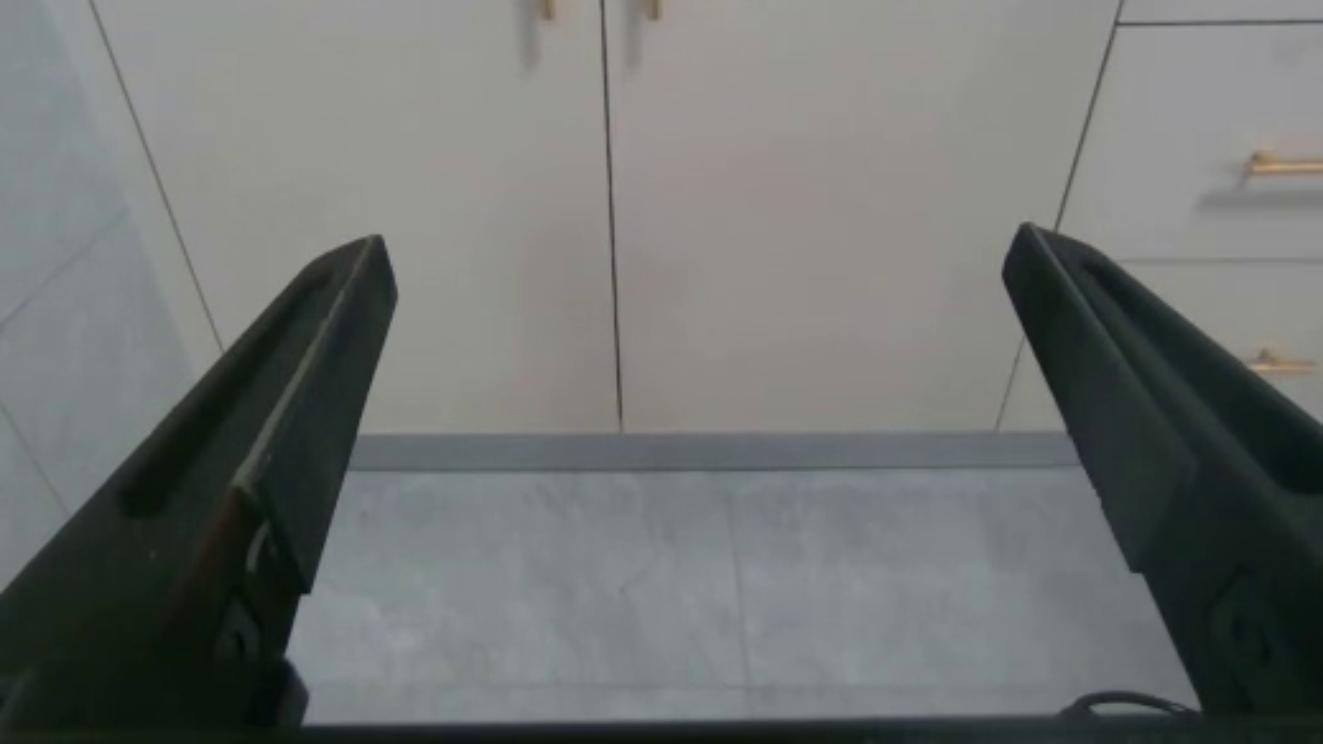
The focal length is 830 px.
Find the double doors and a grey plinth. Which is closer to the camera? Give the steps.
Double doors: at (592, 108), depth ≈ 68.1 cm
Grey plinth: at (671, 452), depth ≈ 96.6 cm
Compare the depths: 68.1 < 96.6
Closer to the camera: double doors
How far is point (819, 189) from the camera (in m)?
0.73
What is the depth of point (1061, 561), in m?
0.88
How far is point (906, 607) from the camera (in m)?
0.83
